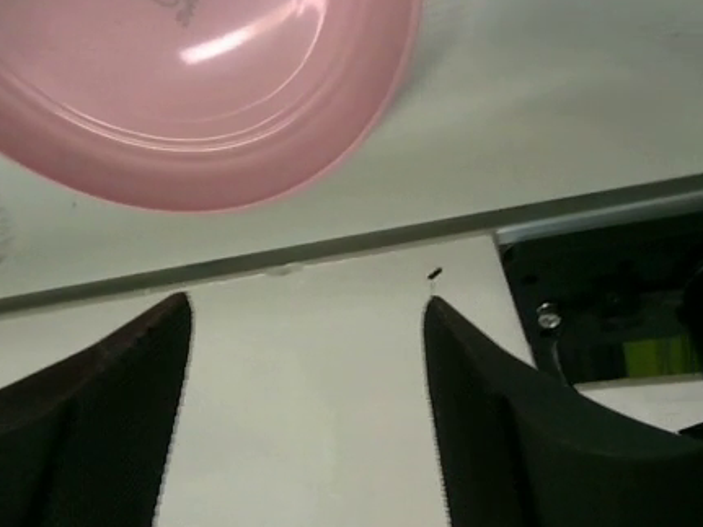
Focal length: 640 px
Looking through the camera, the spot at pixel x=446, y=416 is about 4.6 in away.
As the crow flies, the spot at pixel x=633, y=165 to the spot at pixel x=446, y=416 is 6.9 in.
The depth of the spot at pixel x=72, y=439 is 3.2 in.
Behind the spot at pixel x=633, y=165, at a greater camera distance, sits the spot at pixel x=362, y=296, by 2.9 in.
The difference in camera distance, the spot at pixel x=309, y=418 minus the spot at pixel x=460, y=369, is 12.7 in.
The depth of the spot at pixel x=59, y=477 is 3.1 in.
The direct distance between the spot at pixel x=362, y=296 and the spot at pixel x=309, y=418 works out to 5.3 in.
